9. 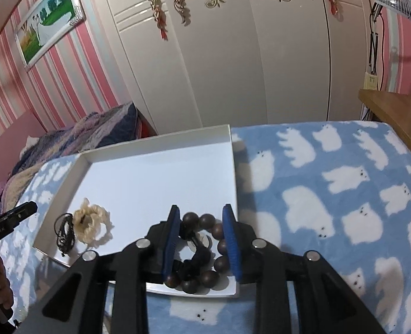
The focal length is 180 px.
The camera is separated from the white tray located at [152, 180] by 281 mm.
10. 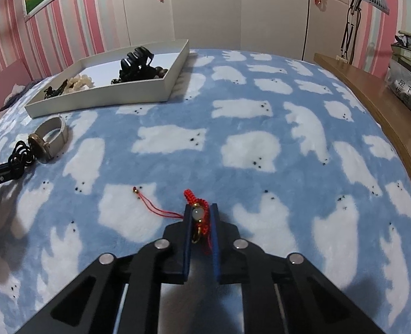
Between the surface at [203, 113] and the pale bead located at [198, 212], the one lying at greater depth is the surface at [203, 113].
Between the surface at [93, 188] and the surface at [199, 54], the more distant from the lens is the surface at [199, 54].
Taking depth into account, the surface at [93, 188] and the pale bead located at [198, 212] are 102 mm apart.
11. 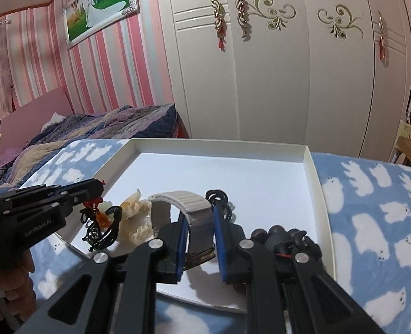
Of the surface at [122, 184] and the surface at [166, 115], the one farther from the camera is the surface at [166, 115].
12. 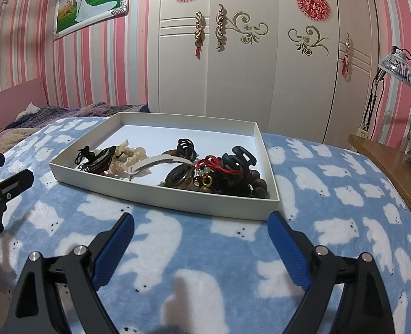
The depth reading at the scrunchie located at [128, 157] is 263 mm.
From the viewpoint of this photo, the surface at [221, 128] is 392 mm away.
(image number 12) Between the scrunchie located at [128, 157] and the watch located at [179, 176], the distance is 98 mm.
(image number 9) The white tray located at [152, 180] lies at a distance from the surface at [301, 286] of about 257 mm.
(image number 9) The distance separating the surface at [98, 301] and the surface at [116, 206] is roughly 232 mm.
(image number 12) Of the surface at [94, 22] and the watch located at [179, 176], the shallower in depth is the watch located at [179, 176].
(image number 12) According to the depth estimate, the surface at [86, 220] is 175 mm from the camera.
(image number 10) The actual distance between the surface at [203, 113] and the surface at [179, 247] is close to 162 mm.
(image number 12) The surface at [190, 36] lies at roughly 866 mm from the camera.
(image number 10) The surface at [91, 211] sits 127 mm from the camera.
